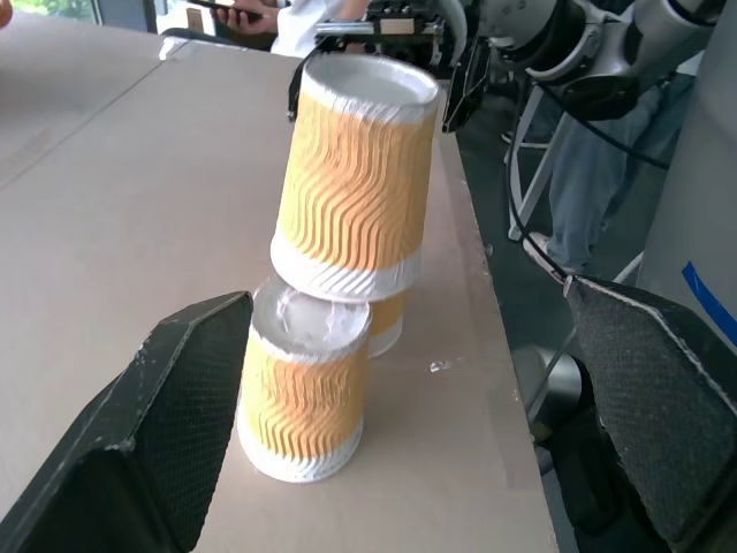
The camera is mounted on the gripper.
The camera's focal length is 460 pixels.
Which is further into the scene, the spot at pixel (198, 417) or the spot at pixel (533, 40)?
the spot at pixel (533, 40)
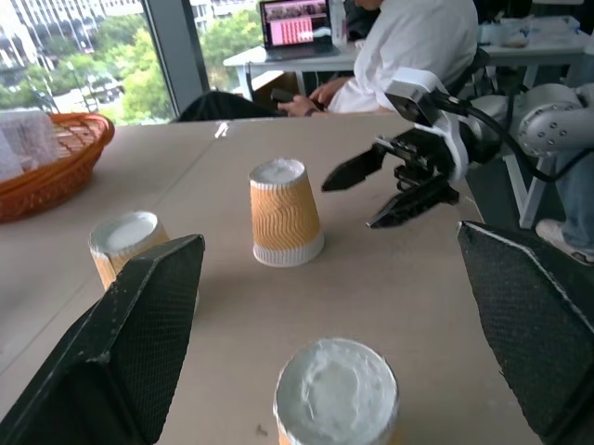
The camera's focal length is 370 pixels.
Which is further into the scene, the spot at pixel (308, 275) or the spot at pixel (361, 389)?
the spot at pixel (308, 275)
